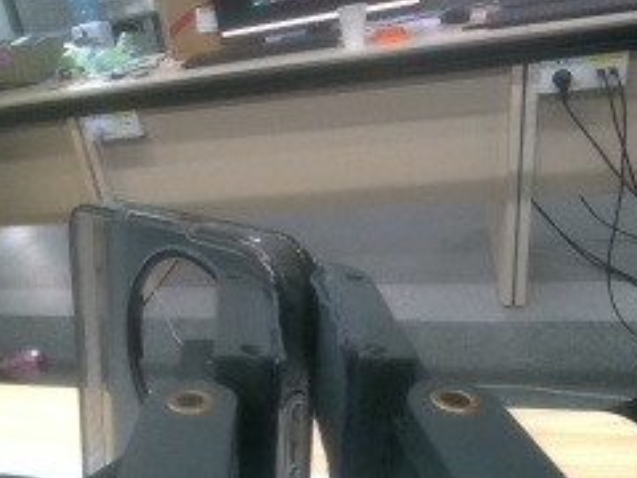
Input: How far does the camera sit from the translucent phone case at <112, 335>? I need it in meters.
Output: around 0.158 meters
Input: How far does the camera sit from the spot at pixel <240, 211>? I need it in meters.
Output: around 1.701 meters
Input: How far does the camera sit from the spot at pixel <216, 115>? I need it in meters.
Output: around 1.565 meters
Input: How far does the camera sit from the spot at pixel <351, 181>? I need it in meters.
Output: around 1.619 meters
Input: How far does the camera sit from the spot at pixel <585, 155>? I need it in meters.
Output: around 1.500 meters
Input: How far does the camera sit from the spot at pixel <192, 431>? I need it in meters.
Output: around 0.064 meters
